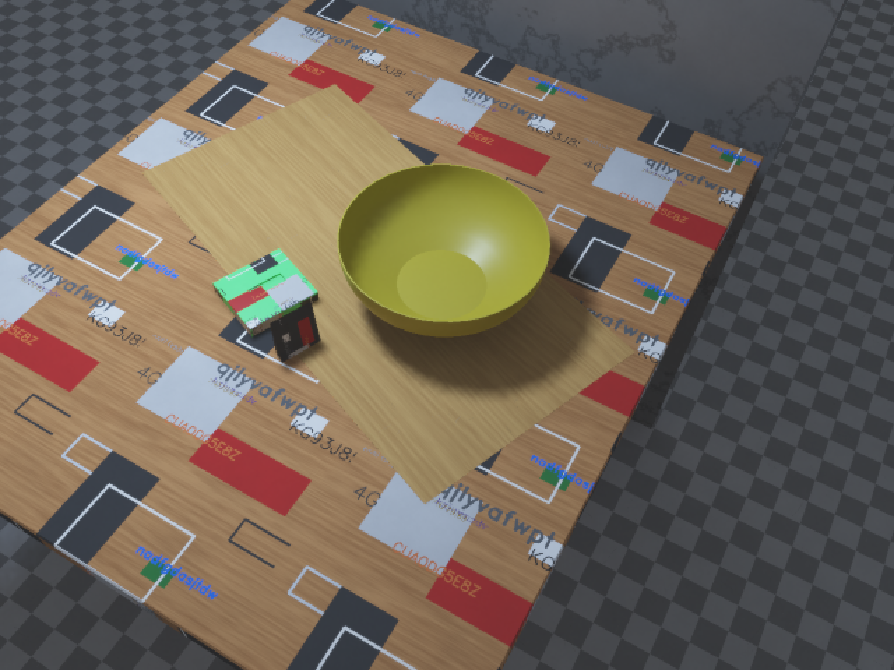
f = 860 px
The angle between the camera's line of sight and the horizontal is 54°.
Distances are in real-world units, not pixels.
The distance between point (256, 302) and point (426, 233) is 23.2 centimetres.
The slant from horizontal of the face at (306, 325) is 80°.
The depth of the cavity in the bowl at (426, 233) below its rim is 8.4 centimetres.
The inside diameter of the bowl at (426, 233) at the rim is 24.3 centimetres.
